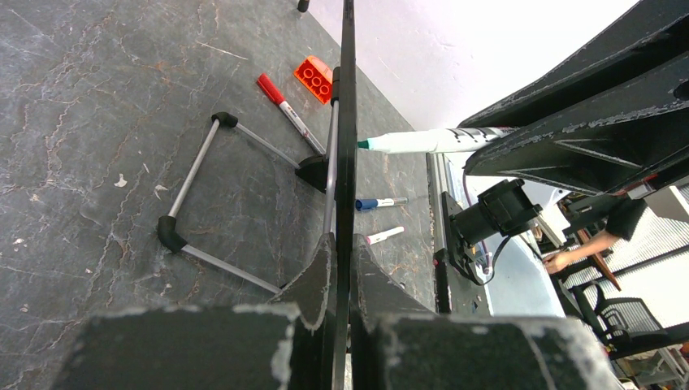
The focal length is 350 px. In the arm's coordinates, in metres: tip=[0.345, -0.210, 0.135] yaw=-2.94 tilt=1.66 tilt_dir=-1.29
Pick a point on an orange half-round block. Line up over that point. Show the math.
Orange half-round block: pixel (314, 73)
Where the gripper would land: (205, 338)
Gap right in the image ≈ 0.036 m
Gap up in the image ≈ 0.390 m
Image right, in the arm's axes = (cos(yaw), sin(yaw)) = (cos(-2.94), sin(-2.94)) = (-0.980, -0.200)
Image up, in the arm's axes = (-sin(yaw), cos(yaw)) = (0.200, -0.980)
Move = gap right × image right + gap up × image up = 0.036 × (-0.980, -0.200) + 0.390 × (0.200, -0.980) = (0.043, -0.389) m
Target = tip + move = (0.345, -0.210) + (0.043, -0.389) = (0.388, -0.599) m
Distance to move = √(0.043² + (-0.389)²) = 0.391 m
Lined up already (within 0.02 m)? 0.391 ≥ 0.02, so no
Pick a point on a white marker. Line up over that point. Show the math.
White marker: pixel (379, 237)
Where the gripper would land: (205, 338)
Gap right in the image ≈ 0.171 m
Gap up in the image ≈ 0.176 m
Image right, in the arm's axes = (cos(yaw), sin(yaw)) = (cos(-2.94), sin(-2.94)) = (-0.980, -0.200)
Image up, in the arm's axes = (-sin(yaw), cos(yaw)) = (0.200, -0.980)
Move = gap right × image right + gap up × image up = 0.171 × (-0.980, -0.200) + 0.176 × (0.200, -0.980) = (-0.132, -0.207) m
Target = tip + move = (0.345, -0.210) + (-0.132, -0.207) = (0.213, -0.417) m
Distance to move = √((-0.132)² + (-0.207)²) = 0.246 m
Lined up already (within 0.02 m)? 0.246 ≥ 0.02, so no
